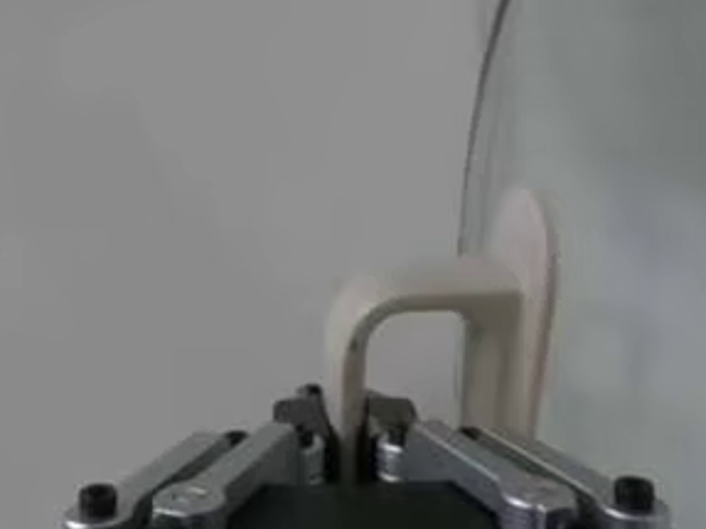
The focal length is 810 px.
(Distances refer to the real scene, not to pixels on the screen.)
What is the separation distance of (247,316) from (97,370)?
12.1 centimetres

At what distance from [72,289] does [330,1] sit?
27.8cm

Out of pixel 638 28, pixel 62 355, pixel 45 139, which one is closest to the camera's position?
pixel 638 28

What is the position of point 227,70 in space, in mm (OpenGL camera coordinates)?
(-87, 134, -548)

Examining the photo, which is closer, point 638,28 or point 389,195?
point 638,28

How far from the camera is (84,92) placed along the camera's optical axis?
54.4 cm

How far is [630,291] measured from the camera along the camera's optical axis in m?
0.392

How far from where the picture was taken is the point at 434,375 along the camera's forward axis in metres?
0.625

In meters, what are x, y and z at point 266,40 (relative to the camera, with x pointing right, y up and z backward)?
(-0.060, 0.154, -0.545)

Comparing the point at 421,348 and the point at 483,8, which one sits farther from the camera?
the point at 421,348

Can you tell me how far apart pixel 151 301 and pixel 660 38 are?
0.394m

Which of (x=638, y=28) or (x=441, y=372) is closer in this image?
(x=638, y=28)

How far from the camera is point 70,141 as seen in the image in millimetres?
552

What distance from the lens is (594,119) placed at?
41.1 centimetres

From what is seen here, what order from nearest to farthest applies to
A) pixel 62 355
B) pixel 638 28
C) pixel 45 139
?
1. pixel 638 28
2. pixel 45 139
3. pixel 62 355

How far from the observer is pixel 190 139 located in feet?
1.836

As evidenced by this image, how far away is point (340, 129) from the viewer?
0.568m

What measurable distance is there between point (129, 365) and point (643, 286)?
1.253 ft

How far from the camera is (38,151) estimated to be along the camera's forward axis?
55.2 cm

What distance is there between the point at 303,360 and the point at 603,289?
0.260 m

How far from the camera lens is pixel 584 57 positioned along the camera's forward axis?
0.412 m

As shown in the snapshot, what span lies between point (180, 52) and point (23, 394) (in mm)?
284

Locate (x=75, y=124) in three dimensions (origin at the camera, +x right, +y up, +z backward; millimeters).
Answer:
(-195, 98, -549)
